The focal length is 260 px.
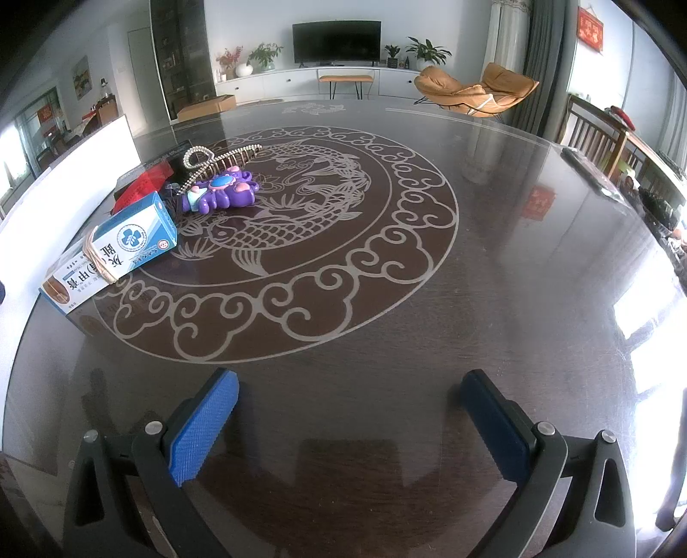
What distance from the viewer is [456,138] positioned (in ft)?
1.01

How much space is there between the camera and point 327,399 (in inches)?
4.45

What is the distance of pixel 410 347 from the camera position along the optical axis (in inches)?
5.05

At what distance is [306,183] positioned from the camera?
0.22m

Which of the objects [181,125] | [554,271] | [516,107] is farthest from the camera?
[516,107]

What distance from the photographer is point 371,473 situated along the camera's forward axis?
0.09 metres

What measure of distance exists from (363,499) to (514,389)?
0.09 m

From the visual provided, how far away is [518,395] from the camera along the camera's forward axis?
109mm

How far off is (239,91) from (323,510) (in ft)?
10.61

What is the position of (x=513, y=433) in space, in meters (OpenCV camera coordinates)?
(0.051, 0.043, 0.063)

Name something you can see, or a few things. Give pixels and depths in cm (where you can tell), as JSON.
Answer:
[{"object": "carton", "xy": [112, 249]}, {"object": "purple toy", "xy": [222, 193], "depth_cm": 18.6}, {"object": "comb-like clip", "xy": [233, 157], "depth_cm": 21.9}]

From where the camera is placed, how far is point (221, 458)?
0.09m

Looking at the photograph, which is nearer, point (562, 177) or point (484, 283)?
point (484, 283)

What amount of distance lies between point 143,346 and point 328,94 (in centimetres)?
275.5

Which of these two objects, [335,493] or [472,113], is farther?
[472,113]

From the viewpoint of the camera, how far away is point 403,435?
0.337 feet

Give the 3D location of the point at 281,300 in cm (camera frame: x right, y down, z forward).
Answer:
(-3.8, 0.3, 14.4)

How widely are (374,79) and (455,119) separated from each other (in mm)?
2235
